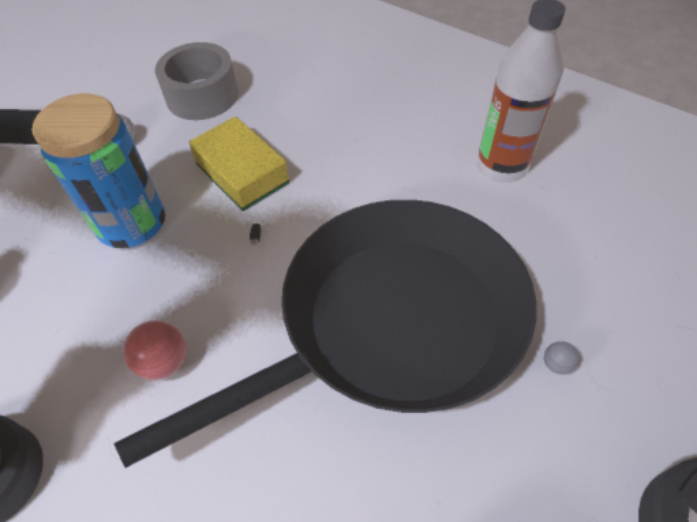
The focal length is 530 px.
Question: What's the range from the camera to pixel (405,281)? Reply in plain English.
Answer: It's roughly 567mm from the lens.

Question: I'm trying to tell which is farther from the camera, the jar at (100,169) or the phone at (0,130). Reply in plain English.
Answer: The more distant is the phone.

Question: How far is pixel (197,98) from where the picture was taken? Reply in plain English.
Answer: 711mm or so.

